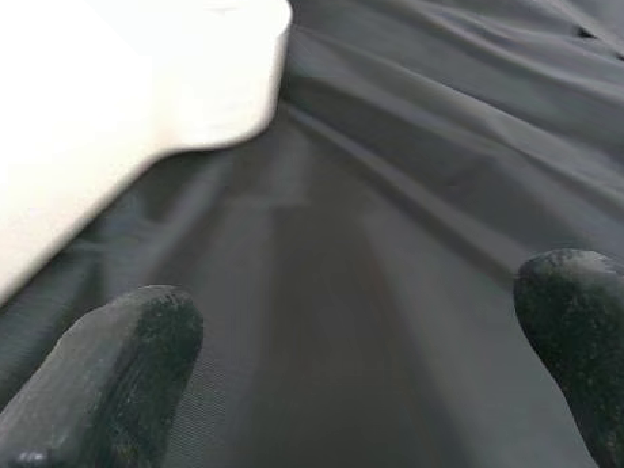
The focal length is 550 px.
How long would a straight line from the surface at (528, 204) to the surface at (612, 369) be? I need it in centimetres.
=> approximately 18.3 cm
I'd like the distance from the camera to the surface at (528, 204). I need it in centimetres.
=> approximately 24.4 cm
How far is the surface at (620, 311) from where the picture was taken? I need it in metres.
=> approximately 0.073 m
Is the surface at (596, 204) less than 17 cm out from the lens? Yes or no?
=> no
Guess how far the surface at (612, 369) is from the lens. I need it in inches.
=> approximately 2.9 in
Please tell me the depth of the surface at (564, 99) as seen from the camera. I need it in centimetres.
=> approximately 33.3 cm
